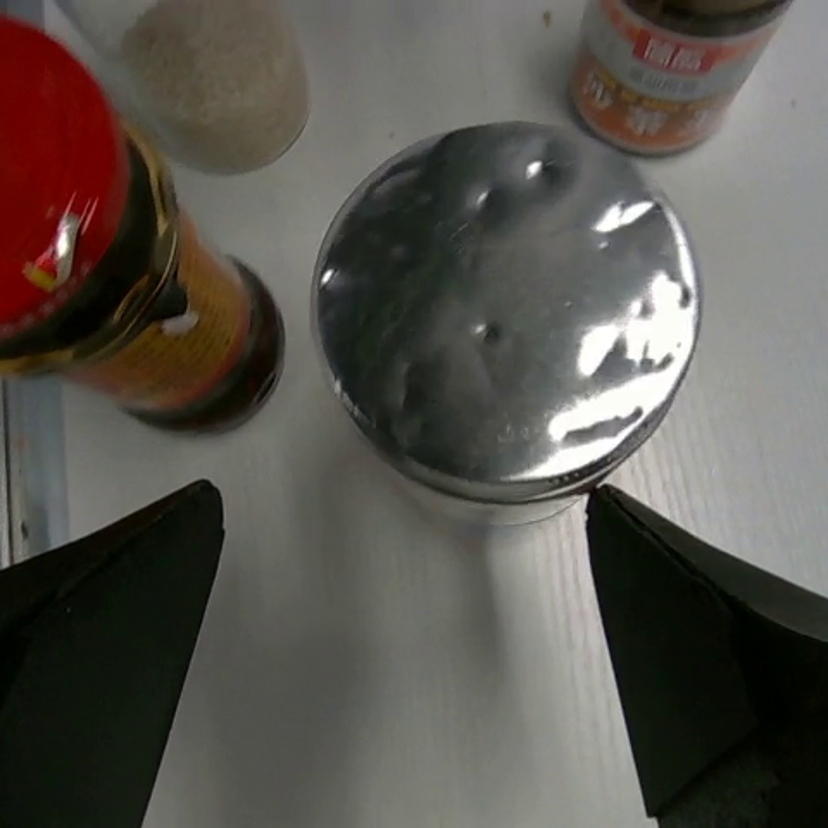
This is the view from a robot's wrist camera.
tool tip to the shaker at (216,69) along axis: 14.6 cm
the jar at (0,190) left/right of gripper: left
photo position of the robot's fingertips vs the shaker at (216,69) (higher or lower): lower
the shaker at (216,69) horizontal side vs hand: left
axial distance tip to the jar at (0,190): 2.3 cm
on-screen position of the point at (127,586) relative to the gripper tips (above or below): below
